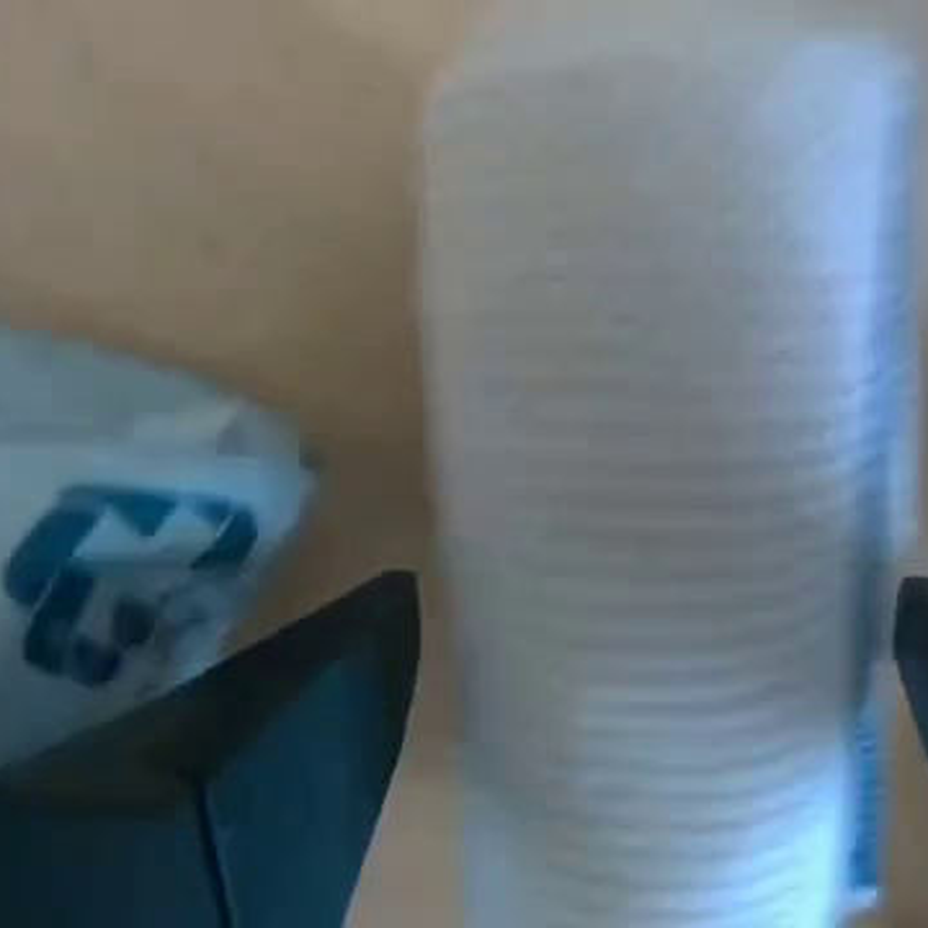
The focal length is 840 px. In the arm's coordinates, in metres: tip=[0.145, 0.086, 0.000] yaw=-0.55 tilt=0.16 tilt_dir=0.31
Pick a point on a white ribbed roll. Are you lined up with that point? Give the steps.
White ribbed roll: at (663, 465)
Spot straight below the gripper: (665, 605)
Offset right in the image ≈ -0.003 m
Offset up in the image ≈ 0.023 m
Image right, in the arm's axes = (cos(yaw), sin(yaw)) = (cos(-0.55), sin(-0.55)) = (0.853, -0.523)
Image up, in the arm's axes = (-sin(yaw), cos(yaw)) = (0.523, 0.853)
Move = offset right * image right + offset up * image up = -0.003 * (0.853, -0.523) + 0.023 * (0.523, 0.853) = (0.009, 0.021) m
New position = tip + move = (0.145, 0.086) + (0.009, 0.021) = (0.154, 0.107) m
Length of the move = sqrt(0.009^2 + 0.021^2) = 0.023 m
Lined up (within 0.02 m)? 0.023 >= 0.02, so no
